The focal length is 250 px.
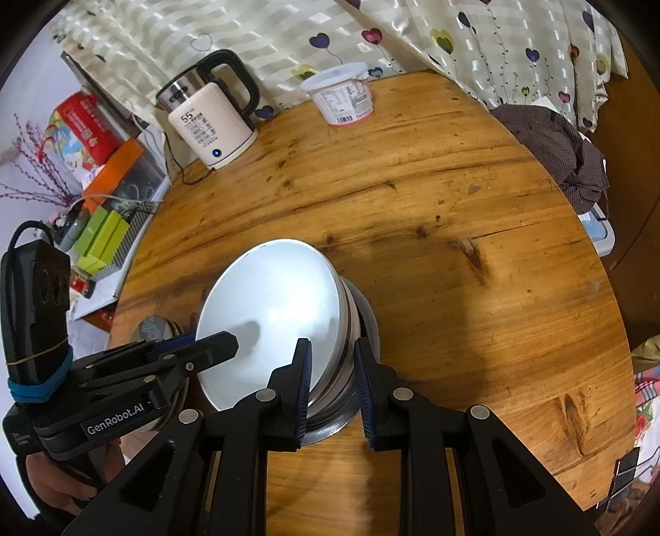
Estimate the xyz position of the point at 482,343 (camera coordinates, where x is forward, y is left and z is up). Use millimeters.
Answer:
(152, -108, -44)

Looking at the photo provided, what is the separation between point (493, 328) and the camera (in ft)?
0.50

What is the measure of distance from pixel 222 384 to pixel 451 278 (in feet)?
0.60

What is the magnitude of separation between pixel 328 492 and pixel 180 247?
414 millimetres

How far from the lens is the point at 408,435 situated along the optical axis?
61 mm

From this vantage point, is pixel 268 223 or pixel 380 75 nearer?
pixel 268 223

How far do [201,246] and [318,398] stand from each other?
31.9 cm

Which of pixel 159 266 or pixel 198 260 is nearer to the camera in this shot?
pixel 198 260

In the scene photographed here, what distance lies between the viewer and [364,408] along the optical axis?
0.08 meters

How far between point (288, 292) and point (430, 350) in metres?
0.11

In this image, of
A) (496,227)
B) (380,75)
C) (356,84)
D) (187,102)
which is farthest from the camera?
(380,75)

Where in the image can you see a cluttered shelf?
(103, 206)

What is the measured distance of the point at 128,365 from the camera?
0.440ft

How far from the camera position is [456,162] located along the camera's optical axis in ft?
0.78

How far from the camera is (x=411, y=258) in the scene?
0.21 meters

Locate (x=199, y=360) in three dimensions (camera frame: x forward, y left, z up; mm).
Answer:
(131, 77, -47)

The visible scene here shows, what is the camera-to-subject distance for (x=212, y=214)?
0.38 metres

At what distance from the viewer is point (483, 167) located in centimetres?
22.1
